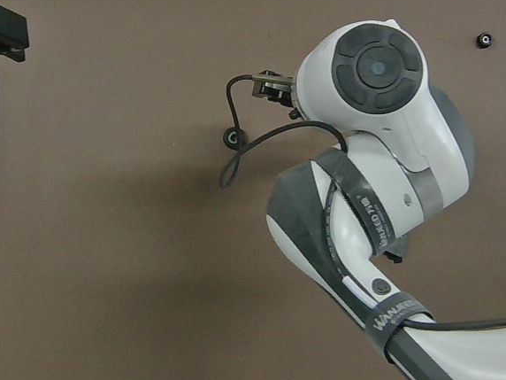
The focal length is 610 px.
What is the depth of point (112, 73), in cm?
89.4
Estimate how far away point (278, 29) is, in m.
0.902
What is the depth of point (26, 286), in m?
0.848
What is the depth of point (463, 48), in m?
0.900
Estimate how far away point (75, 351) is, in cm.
84.5
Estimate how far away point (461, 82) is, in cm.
89.5
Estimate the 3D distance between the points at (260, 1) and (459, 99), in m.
0.329
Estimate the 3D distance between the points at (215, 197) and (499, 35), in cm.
48.2
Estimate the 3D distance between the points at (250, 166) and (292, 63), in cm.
16.3
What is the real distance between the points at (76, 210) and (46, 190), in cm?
5.2
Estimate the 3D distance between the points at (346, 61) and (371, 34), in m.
0.029
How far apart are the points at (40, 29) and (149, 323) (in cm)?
45.7
